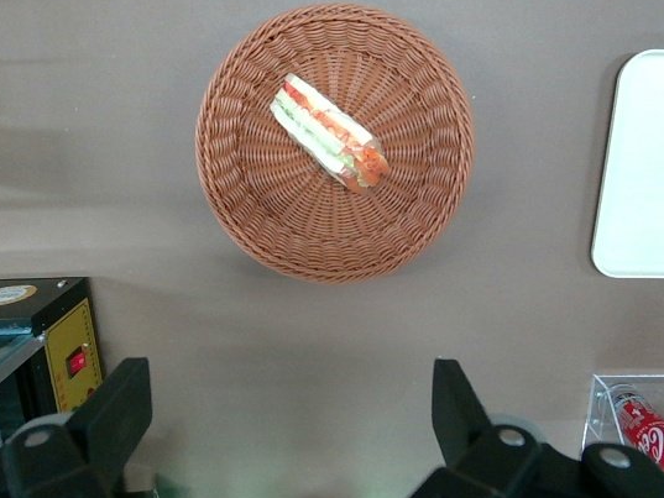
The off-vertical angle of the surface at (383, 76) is 89°.
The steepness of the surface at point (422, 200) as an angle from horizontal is 47°.
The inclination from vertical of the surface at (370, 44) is 35°.
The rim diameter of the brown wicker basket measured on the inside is 274 millimeters.
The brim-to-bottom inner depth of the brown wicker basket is 41 millimeters.
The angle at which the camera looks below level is 72°.
